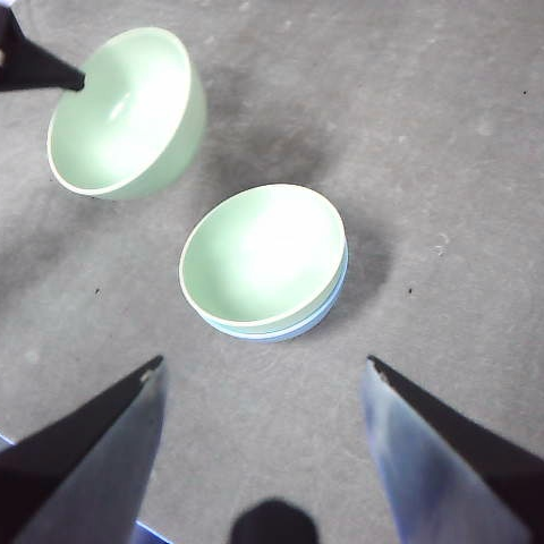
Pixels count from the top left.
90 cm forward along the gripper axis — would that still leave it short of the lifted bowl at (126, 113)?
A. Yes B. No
B
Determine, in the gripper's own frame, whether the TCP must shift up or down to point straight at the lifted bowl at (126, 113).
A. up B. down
A
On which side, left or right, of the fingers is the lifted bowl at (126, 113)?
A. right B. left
B
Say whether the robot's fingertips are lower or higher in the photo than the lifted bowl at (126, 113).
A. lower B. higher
A
